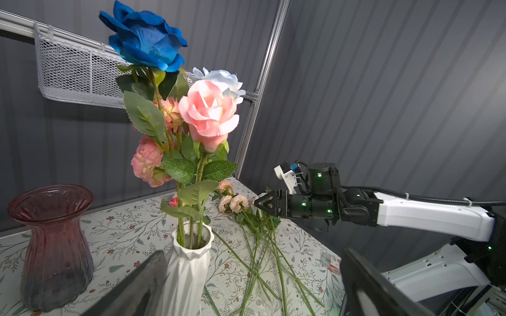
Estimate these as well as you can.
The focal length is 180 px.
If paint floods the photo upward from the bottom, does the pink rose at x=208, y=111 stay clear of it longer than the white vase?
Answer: yes
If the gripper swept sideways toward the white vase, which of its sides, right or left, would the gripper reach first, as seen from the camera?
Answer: right
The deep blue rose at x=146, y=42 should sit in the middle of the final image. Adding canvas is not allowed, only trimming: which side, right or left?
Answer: right
